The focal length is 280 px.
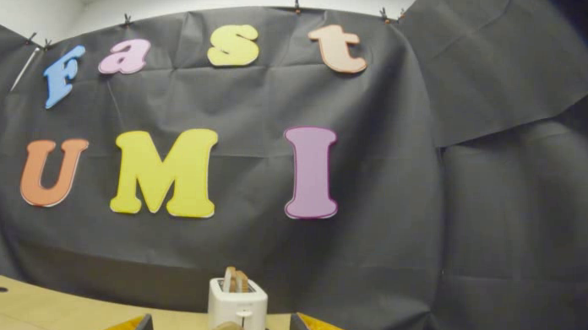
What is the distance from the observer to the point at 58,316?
1.429ft

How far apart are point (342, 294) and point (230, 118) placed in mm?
710

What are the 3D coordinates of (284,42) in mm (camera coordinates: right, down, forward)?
(-4, -537, 985)

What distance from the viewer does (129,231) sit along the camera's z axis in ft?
2.36

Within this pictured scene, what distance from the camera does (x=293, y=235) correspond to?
785 mm

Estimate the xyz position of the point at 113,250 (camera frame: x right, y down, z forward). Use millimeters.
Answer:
(-551, 286, 689)

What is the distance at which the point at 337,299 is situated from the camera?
74.0 centimetres

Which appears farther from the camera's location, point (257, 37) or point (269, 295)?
point (257, 37)

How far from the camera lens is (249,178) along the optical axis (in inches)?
32.00

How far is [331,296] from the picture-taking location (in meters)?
0.74

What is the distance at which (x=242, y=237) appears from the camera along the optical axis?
76.1 cm

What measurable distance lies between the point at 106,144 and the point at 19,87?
83.0 cm

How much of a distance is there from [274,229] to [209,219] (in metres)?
0.19

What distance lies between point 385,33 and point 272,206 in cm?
90.8

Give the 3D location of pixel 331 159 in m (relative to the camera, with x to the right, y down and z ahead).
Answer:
(0.115, -0.021, 0.847)

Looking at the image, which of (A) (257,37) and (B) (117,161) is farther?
(A) (257,37)

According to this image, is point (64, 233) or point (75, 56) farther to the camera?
point (75, 56)

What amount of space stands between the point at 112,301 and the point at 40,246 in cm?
38.8

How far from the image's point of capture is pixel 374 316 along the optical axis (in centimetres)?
70.8

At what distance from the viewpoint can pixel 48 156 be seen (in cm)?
76.1

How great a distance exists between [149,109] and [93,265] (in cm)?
63.8
